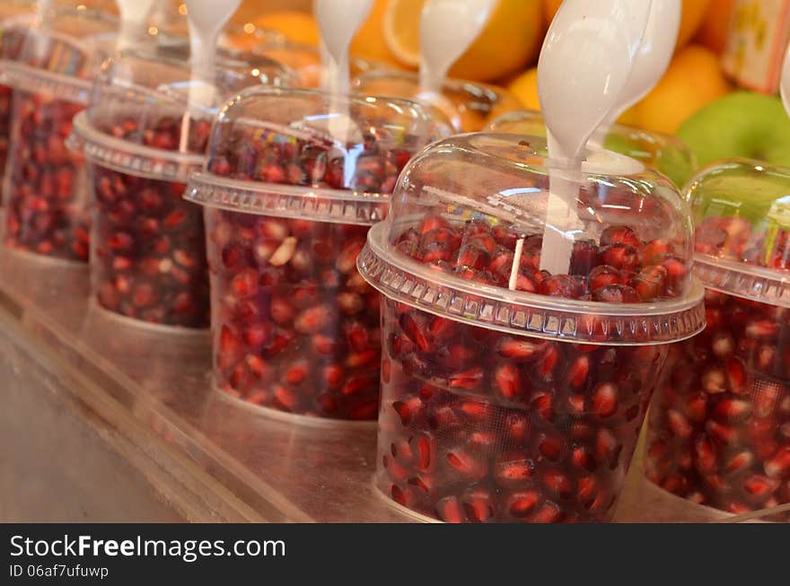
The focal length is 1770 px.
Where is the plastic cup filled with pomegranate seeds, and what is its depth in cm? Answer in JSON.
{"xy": [522, 327], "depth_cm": 49.3}
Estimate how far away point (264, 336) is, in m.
0.606
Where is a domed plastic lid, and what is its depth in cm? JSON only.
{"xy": [504, 255], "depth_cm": 50.1}
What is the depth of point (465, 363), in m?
0.506
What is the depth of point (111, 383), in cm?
64.0
